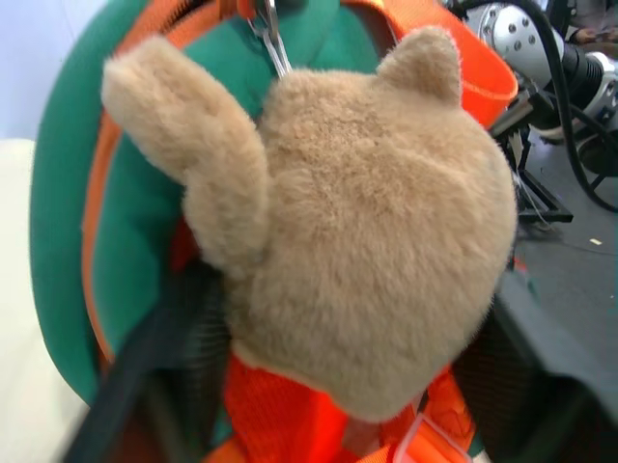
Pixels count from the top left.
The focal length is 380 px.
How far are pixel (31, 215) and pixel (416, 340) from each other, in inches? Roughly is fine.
4 in

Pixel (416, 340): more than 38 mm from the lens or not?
yep

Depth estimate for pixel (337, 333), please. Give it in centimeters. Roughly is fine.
7 cm

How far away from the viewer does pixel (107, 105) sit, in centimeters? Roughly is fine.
7 cm

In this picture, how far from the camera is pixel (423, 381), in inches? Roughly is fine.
3 in

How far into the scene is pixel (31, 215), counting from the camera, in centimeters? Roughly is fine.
10 cm

